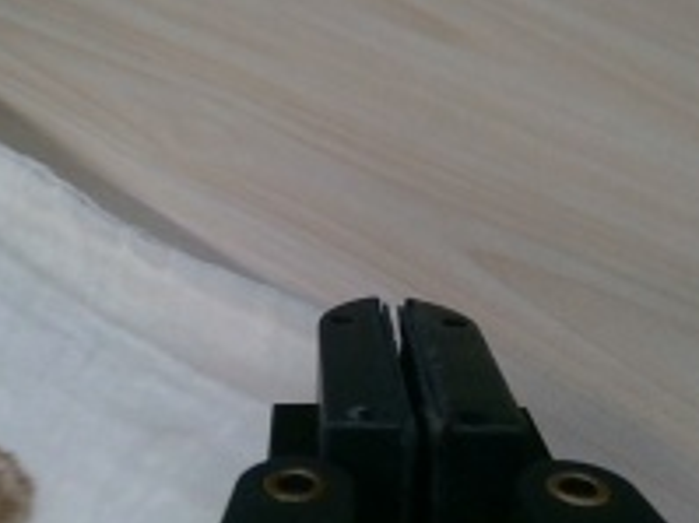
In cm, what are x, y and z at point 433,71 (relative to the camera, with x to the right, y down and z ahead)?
(2.1, -4.8, 19.8)

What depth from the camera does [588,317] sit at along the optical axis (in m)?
0.158

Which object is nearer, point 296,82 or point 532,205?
point 532,205

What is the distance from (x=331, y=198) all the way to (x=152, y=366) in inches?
2.20

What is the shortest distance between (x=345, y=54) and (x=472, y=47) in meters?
0.033

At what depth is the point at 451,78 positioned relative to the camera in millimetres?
196

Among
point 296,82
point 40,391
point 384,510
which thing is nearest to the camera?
point 384,510

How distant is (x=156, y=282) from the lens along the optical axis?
169mm

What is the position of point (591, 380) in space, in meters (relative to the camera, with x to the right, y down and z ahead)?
(0.047, 0.024, 0.151)

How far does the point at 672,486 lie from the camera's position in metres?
0.139

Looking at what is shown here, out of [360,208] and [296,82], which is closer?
[360,208]

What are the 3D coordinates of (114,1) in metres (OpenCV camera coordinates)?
(-0.068, -0.074, 0.219)

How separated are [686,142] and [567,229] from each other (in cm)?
3.8

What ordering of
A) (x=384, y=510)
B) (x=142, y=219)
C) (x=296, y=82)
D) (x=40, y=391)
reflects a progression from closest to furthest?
(x=384, y=510) → (x=40, y=391) → (x=142, y=219) → (x=296, y=82)

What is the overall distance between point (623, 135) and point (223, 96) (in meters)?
0.098

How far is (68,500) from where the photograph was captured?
144 millimetres

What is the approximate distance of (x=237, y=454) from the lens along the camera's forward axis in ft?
0.482

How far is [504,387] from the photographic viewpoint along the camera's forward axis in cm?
8.1

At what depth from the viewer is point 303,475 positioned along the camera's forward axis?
0.232 feet

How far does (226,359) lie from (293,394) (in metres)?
0.016

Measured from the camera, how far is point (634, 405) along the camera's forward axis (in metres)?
0.148
